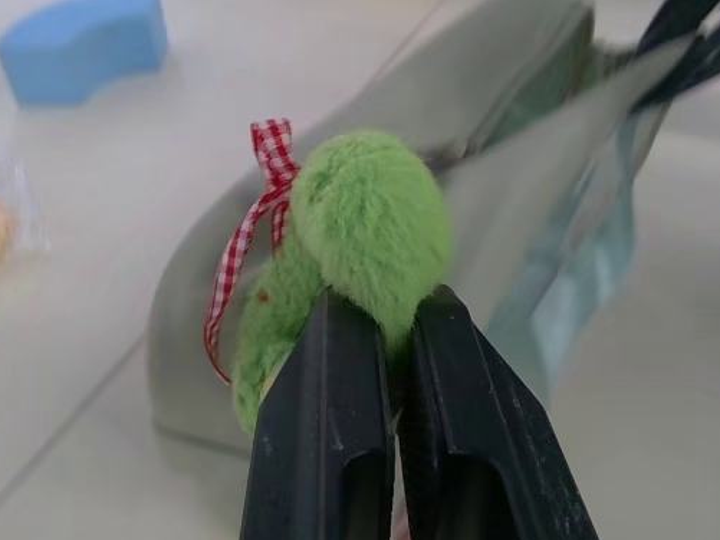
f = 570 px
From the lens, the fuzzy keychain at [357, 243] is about eight centimetres away.
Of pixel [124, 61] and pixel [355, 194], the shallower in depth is pixel [355, 194].
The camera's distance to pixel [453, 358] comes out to seven centimetres.
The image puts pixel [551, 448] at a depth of six centimetres.
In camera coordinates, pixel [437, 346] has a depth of seven centimetres.
